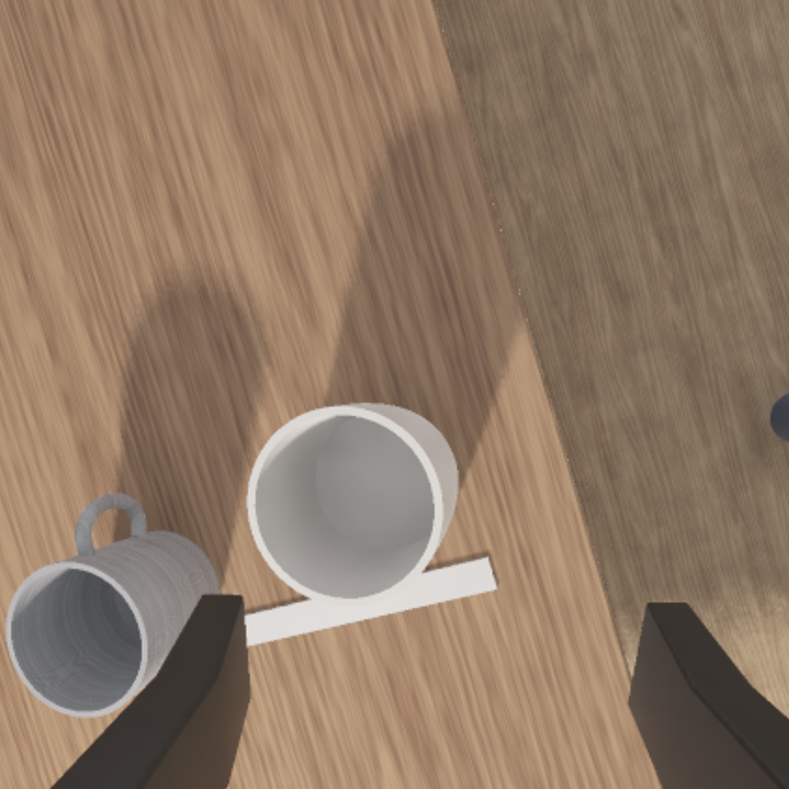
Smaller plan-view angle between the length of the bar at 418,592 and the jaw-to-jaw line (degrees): 18
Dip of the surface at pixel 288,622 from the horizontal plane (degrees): 0
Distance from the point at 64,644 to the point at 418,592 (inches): 9.4
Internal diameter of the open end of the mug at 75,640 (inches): 3.5
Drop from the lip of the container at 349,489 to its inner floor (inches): 3.8
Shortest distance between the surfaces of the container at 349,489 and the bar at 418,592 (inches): 0.7
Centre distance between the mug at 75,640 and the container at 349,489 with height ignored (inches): 7.4
